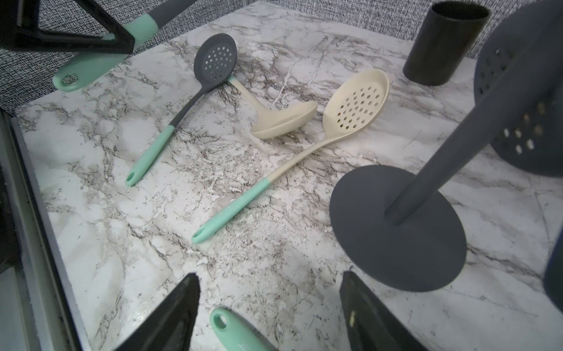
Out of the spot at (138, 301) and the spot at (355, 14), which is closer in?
the spot at (138, 301)

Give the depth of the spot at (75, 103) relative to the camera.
The spot at (75, 103) sits about 39.8 centimetres away.

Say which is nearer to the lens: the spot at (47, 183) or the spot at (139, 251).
The spot at (139, 251), I think.

